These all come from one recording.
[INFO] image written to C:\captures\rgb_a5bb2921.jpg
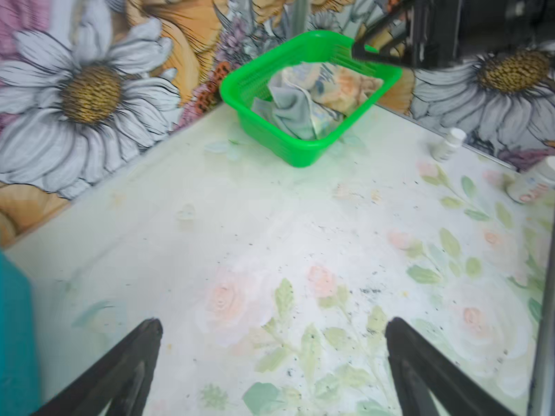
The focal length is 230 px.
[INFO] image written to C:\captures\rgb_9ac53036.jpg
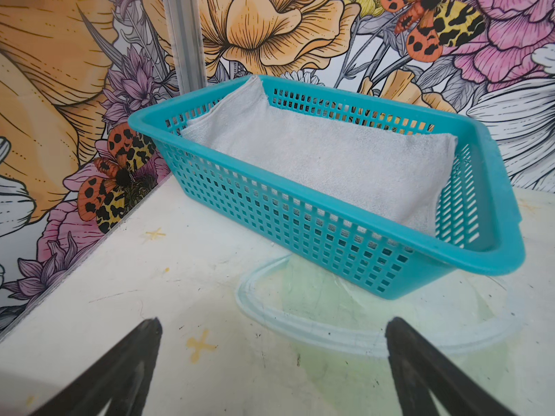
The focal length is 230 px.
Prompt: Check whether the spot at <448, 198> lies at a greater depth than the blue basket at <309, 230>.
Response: yes

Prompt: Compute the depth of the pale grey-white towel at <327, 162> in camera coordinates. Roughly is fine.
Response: Depth: 32 centimeters.

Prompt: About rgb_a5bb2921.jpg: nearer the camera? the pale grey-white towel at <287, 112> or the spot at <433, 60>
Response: That would be the spot at <433, 60>.

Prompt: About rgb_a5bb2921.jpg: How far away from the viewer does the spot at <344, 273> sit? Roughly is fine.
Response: It's about 38 centimeters away.

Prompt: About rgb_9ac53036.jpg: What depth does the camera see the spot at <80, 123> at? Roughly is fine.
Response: Approximately 26 centimeters.

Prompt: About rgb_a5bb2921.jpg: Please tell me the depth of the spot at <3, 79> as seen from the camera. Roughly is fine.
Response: Roughly 30 centimeters from the viewpoint.

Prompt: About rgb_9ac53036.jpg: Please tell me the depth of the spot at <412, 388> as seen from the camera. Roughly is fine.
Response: Looks like 8 centimeters.

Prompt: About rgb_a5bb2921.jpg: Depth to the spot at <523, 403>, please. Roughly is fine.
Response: Looks like 31 centimeters.

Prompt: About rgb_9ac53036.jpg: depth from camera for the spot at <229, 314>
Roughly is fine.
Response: It's 21 centimeters away.

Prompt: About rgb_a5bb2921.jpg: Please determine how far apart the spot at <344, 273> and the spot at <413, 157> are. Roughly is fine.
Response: My estimate is 31 centimeters.

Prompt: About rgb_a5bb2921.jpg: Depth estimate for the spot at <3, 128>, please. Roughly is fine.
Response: I'd say 32 centimeters.

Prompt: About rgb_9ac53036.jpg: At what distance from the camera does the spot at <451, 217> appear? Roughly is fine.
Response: 21 centimeters.

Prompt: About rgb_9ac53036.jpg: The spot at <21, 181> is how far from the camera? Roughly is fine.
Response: That's 22 centimeters.

